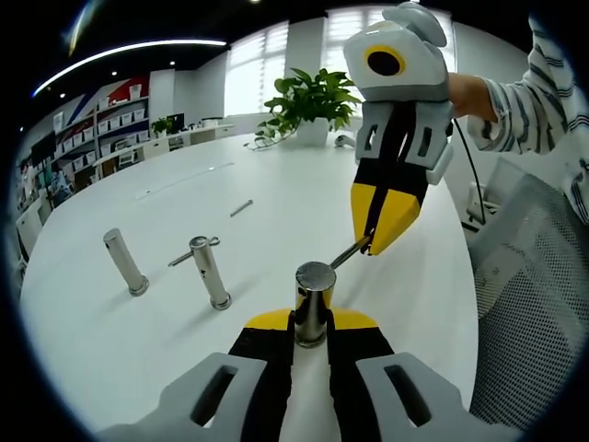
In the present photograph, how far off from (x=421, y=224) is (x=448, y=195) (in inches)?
10.08

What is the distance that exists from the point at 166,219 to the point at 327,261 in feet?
0.805

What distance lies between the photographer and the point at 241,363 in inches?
2.10

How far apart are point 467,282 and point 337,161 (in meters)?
0.483

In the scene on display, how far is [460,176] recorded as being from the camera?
173.0cm

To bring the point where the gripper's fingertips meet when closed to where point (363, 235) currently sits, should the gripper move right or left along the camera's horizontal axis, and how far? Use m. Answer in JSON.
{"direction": "right", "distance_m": 0.035}

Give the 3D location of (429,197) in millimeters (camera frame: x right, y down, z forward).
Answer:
(278, -63, 380)

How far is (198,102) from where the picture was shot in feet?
12.212

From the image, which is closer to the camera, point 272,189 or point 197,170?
point 272,189

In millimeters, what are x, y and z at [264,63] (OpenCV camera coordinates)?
(-752, -2839, 2478)

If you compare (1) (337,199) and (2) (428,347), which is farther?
(1) (337,199)

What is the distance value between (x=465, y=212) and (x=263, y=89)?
3620mm

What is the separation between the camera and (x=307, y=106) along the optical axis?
2.176 ft

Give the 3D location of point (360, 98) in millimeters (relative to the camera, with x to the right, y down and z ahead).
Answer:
(666, -1590, 2025)

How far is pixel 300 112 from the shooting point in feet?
2.205

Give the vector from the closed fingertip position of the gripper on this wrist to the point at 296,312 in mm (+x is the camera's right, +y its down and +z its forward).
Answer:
(-10, -9, -12)

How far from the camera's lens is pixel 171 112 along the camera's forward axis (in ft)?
11.432

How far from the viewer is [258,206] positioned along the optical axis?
28.6 cm

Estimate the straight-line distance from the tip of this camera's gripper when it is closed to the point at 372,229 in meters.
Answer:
0.071

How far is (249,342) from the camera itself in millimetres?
69

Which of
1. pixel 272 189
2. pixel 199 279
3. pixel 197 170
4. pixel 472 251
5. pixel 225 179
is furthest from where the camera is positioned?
pixel 197 170

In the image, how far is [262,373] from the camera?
0.166 feet

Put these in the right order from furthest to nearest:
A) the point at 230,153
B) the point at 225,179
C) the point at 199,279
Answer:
1. the point at 230,153
2. the point at 225,179
3. the point at 199,279

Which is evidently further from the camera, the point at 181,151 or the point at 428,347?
the point at 181,151

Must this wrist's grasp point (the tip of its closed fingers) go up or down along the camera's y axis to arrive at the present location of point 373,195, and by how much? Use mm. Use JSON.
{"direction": "up", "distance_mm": 79}

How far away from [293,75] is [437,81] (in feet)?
10.089

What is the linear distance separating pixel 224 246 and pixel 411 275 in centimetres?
20.6
